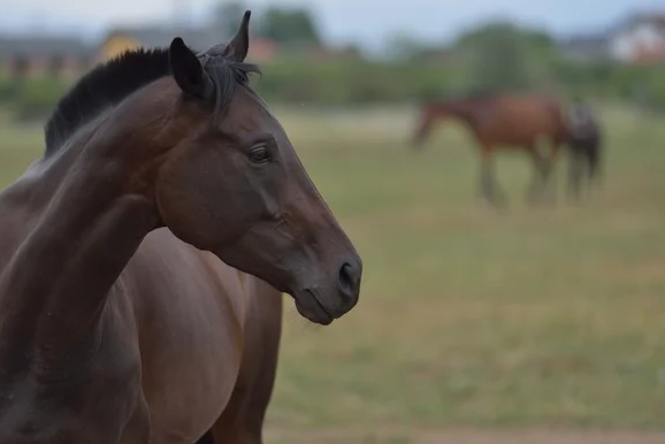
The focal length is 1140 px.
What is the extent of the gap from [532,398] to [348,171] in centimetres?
1885

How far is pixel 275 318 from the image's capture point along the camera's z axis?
427 cm

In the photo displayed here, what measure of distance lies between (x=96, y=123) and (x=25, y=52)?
64.2 meters

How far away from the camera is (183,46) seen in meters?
2.57

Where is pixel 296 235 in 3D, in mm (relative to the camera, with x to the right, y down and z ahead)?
(-87, 32, 2723)

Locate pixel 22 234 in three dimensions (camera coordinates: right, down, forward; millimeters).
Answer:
(-802, 31, 2943)

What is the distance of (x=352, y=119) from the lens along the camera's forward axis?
50.1m

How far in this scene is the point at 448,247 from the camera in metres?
14.6

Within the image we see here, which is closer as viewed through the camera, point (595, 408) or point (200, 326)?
point (200, 326)

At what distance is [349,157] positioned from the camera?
30.5 m

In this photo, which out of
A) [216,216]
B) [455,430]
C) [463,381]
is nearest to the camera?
[216,216]

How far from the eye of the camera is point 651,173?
25.0 meters

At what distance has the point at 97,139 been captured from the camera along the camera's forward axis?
9.23 feet

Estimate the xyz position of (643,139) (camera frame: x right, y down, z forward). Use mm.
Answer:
(9520, -2516, 34707)

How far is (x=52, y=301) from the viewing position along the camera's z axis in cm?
283

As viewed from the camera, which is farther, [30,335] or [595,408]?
[595,408]

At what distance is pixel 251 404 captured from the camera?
4.25 m

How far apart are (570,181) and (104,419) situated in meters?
21.2

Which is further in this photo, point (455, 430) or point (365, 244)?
point (365, 244)

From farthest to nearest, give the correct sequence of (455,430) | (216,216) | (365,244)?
1. (365,244)
2. (455,430)
3. (216,216)

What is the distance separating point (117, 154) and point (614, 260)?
11340 millimetres

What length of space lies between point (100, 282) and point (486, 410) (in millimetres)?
4757

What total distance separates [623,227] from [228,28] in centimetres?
4668
